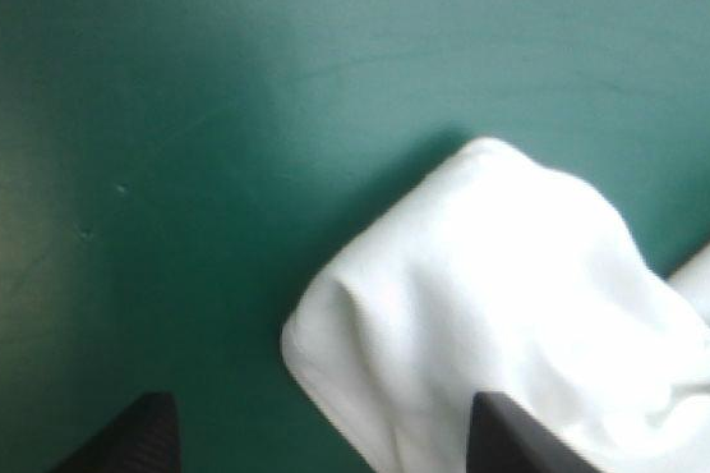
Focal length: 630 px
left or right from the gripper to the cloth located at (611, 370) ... right
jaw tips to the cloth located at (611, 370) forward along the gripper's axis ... 3.8 cm
